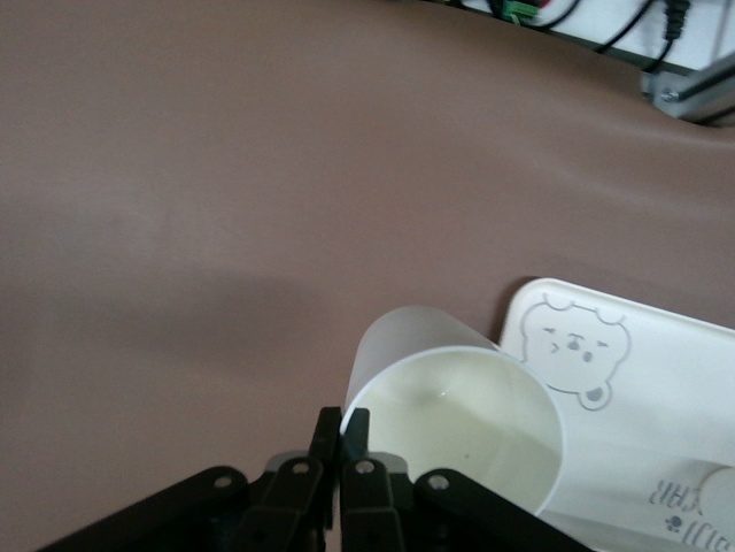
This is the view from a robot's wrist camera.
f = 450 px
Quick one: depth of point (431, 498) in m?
0.106 m
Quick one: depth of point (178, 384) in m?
0.373 m
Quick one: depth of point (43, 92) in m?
0.360 m
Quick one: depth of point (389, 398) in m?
0.235 m
